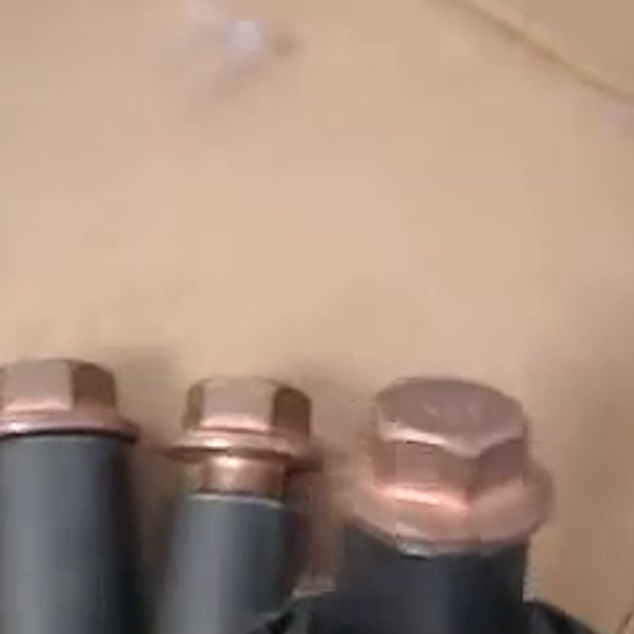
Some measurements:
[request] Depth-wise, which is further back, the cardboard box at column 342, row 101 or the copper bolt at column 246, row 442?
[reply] The cardboard box is the more distant one.
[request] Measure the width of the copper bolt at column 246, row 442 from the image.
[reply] About 1.8 centimeters.
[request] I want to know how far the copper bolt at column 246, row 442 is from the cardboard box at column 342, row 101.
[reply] 6.4 centimeters or so.
